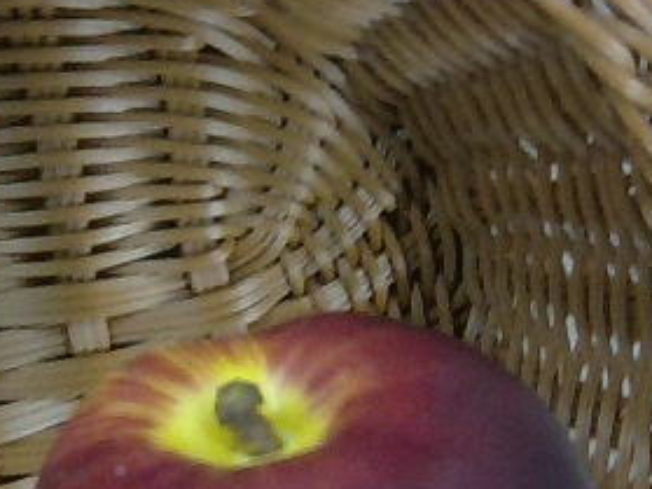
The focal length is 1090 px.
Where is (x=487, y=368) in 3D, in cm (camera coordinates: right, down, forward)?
(2.0, 1.6, 13.9)

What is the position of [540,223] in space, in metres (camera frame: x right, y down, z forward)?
(0.044, -0.004, 0.231)

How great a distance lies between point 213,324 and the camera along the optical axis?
0.242m

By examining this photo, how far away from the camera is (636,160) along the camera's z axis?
0.639 ft

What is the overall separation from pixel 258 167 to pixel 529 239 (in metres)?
0.060

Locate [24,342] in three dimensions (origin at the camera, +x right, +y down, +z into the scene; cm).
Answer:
(-6.6, 2.2, 23.4)

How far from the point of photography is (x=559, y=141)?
210mm

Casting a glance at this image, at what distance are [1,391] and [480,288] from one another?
111mm

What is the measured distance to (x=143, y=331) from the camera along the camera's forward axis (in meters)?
0.239

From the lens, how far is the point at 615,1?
181mm

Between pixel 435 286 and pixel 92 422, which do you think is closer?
pixel 92 422

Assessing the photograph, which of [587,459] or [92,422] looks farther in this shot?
[587,459]

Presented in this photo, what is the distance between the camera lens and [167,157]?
23.3 centimetres

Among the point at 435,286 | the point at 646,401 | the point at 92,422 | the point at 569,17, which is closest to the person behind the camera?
the point at 92,422

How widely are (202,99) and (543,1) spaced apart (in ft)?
0.262

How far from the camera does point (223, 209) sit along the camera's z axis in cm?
23.5

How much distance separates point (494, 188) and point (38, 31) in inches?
3.97

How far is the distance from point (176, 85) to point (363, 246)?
5.7 cm

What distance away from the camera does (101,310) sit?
9.24 inches

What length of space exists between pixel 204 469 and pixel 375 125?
0.137m

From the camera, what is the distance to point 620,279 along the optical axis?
0.219 m

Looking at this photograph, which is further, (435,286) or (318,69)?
(435,286)

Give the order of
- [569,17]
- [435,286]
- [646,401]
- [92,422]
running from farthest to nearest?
[435,286], [646,401], [569,17], [92,422]
